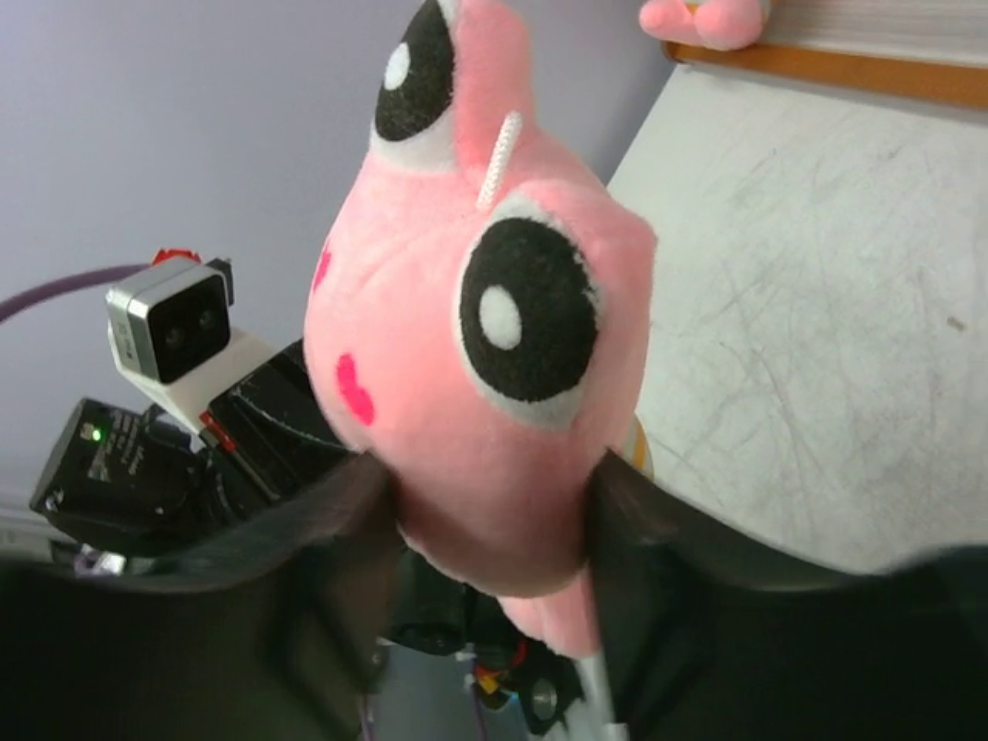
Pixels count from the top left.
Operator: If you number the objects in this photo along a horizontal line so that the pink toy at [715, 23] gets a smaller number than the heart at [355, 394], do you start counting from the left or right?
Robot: right
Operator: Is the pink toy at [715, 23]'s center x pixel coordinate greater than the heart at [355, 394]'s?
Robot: yes
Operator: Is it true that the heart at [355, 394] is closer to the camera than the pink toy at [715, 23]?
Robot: yes
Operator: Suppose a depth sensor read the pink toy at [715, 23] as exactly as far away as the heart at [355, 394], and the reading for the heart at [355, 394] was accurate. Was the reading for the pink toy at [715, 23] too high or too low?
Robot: too low
